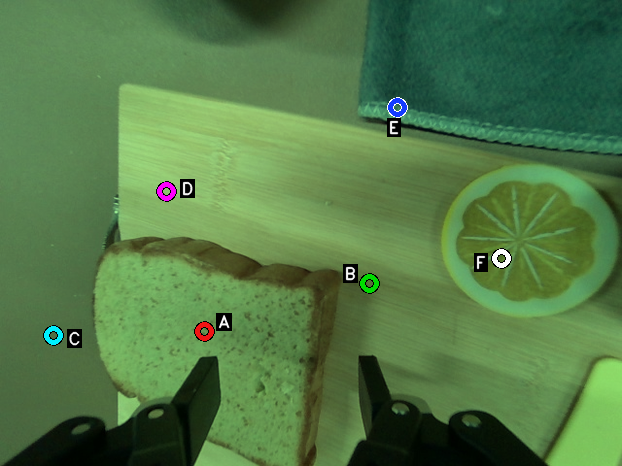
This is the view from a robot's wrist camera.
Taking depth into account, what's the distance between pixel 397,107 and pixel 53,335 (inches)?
12.0 in
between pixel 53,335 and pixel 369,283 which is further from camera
pixel 53,335
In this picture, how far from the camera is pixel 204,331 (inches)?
7.7 in
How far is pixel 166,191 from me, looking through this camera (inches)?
8.0 in
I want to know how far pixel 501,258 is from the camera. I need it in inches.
5.7 in
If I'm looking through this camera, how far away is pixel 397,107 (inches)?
5.9 in
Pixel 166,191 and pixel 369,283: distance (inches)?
4.7 in
